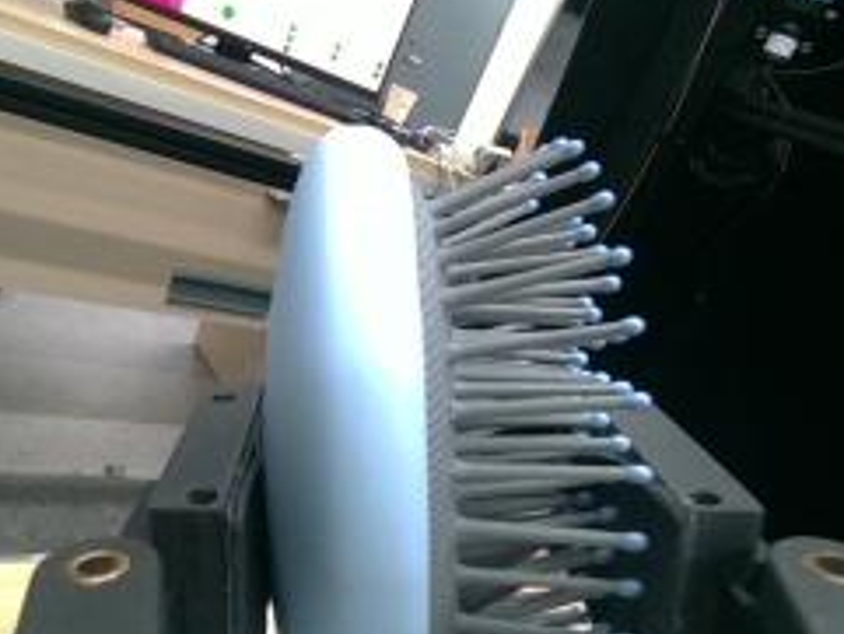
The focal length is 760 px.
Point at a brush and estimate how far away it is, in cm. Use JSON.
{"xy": [446, 450], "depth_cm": 8.3}
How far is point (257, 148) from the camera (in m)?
0.987
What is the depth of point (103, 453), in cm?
153.7
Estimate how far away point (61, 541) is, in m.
1.286
